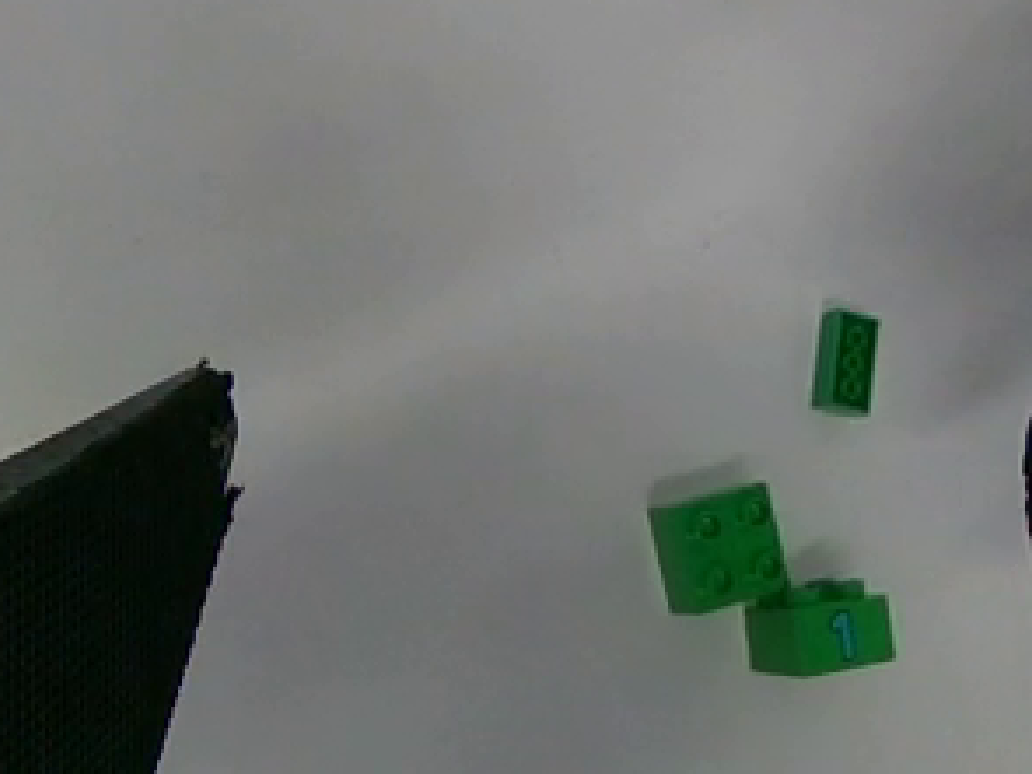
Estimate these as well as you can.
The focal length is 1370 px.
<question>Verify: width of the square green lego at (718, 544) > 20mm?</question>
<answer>yes</answer>
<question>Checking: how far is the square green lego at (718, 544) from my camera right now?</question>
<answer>~39.2cm</answer>
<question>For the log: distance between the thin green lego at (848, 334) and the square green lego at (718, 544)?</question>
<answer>~8.3cm</answer>
